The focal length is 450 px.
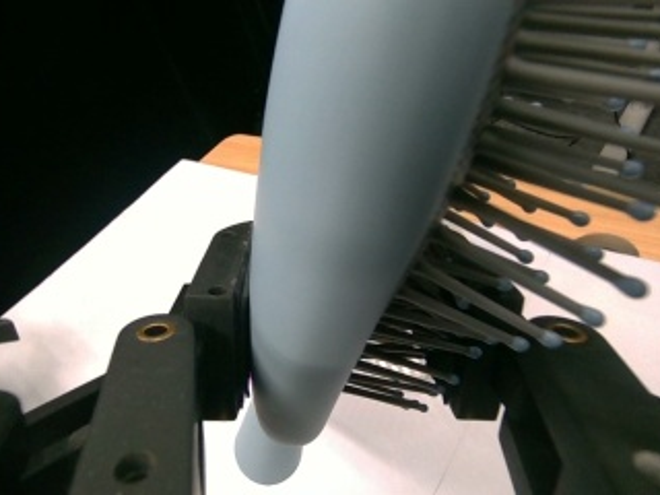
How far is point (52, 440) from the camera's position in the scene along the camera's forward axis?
0.202 ft

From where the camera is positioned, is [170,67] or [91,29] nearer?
[91,29]

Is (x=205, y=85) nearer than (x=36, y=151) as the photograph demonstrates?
No

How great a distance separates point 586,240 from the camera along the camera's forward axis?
0.396 metres

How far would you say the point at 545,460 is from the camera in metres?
0.063

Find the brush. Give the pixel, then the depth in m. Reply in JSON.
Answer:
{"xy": [357, 196], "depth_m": 0.052}

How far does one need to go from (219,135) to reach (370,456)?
1.422 metres

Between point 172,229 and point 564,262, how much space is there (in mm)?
420

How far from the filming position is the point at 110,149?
1.225 meters

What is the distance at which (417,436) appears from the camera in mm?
299

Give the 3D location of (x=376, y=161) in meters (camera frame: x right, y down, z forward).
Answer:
(0.005, -0.009, 0.049)

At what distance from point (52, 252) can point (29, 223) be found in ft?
0.309

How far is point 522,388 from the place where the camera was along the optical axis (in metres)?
0.069

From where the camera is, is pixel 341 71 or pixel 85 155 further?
pixel 85 155

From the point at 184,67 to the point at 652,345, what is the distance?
143.5 centimetres

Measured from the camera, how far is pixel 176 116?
4.615 ft

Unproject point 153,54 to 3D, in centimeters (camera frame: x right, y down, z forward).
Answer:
(-52.8, -57.8, 130.1)

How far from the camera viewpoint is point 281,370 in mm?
77
